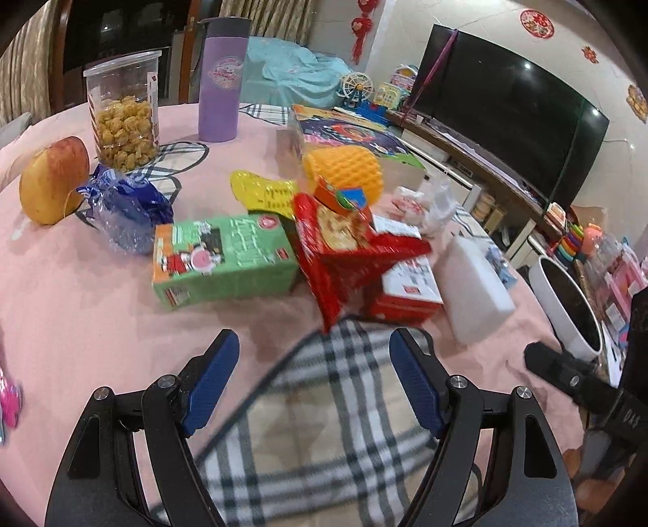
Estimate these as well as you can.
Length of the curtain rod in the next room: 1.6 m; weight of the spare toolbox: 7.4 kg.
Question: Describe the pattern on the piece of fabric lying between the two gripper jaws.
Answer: It has a plaid pattern of dark and light crossing stripes.

Question: Measure the straight-line distance from the green carton seen at (223, 260) to the white foam block seen at (474, 284). Say it as you would aloud.
Answer: seventeen centimetres

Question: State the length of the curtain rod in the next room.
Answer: 1.6 m

Question: Camera-to-spot at (114, 307) range? Say it as you would aloud.
Answer: twelve centimetres

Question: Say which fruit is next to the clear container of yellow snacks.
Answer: An apple is next to the clear container, on its left.

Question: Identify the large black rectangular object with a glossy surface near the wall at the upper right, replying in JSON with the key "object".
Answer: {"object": "television"}

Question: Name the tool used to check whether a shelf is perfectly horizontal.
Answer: A spirit level

